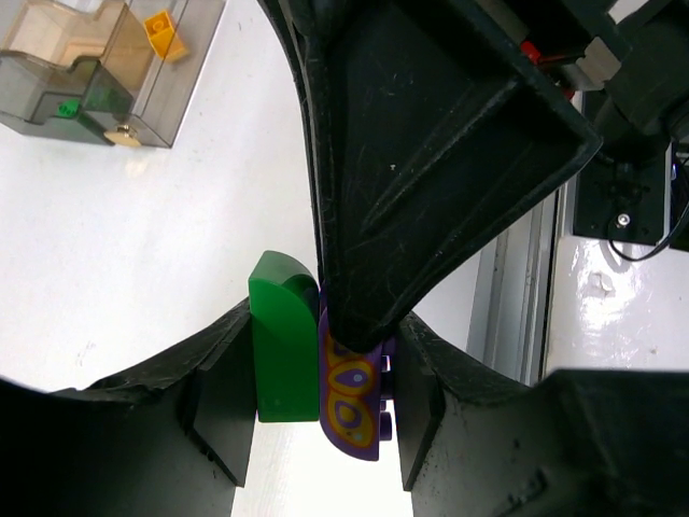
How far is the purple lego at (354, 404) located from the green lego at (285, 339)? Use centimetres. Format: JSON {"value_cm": 2.9}
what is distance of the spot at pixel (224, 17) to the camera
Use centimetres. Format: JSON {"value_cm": 54.4}
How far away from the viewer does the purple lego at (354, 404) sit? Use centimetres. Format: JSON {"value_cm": 12.7}
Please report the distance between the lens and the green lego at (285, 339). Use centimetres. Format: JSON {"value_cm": 12.4}
